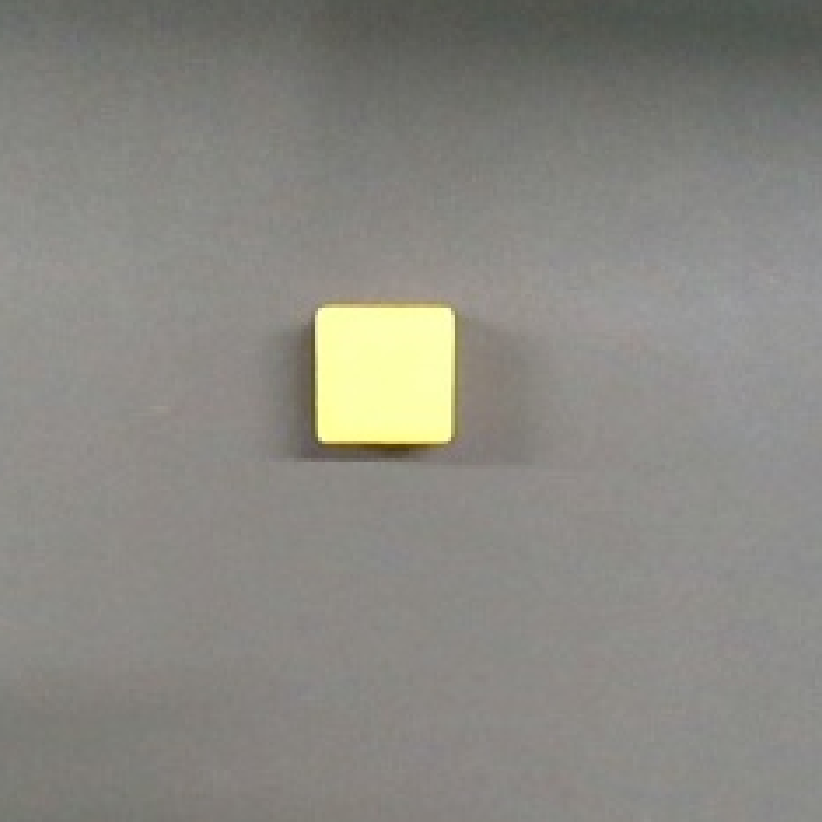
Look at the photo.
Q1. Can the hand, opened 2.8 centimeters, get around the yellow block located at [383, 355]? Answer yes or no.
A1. No

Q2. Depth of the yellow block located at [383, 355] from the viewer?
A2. 0.497 meters

